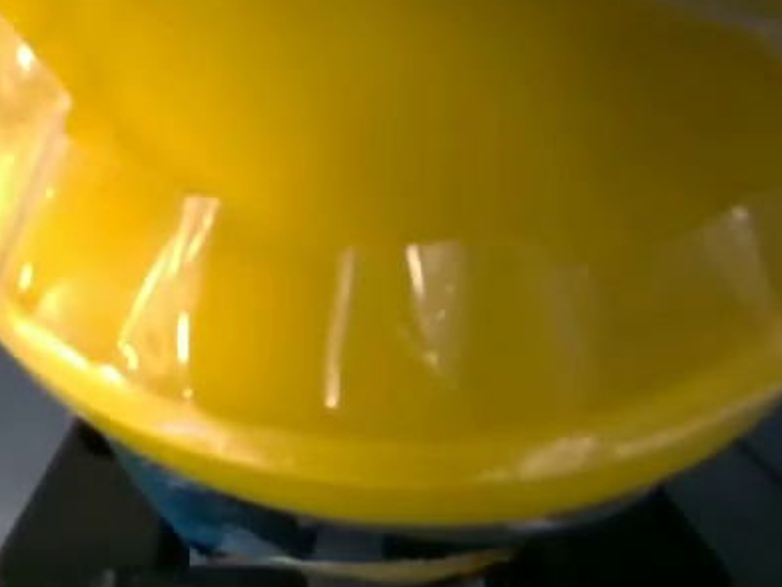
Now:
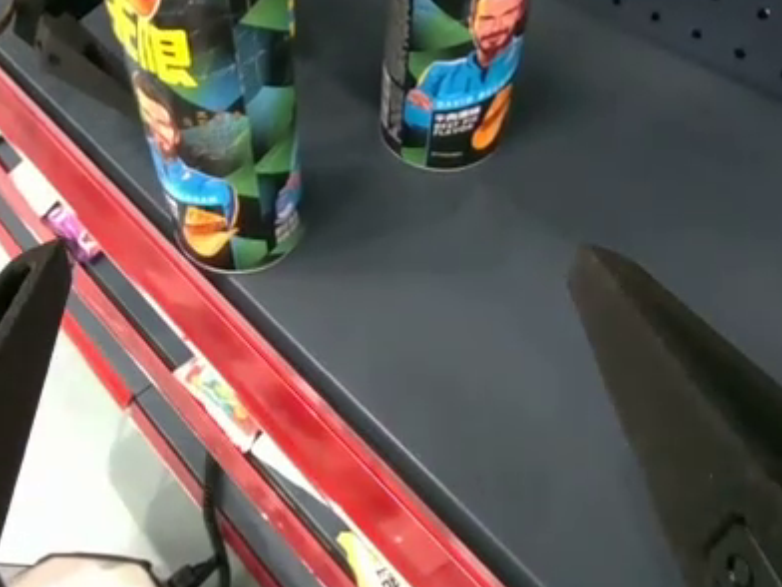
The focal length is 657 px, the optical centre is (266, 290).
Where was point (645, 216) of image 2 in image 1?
out of view
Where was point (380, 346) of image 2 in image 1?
out of view
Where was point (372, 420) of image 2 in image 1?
out of view
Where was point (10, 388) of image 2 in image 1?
on the gripper
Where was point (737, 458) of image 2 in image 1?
on the gripper
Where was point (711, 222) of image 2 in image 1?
out of view
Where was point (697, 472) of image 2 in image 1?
on the gripper
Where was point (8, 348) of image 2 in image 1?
on the gripper
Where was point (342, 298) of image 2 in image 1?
out of view
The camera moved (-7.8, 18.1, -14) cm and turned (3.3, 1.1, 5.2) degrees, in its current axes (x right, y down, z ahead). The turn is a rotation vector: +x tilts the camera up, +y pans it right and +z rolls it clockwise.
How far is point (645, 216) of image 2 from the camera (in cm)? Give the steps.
Same point in image 1: out of view, so can't triangulate
Depth by eye ≈ 31.6 cm
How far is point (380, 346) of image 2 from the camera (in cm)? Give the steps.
Same point in image 1: out of view, so can't triangulate
Depth by eye ≈ 28.8 cm
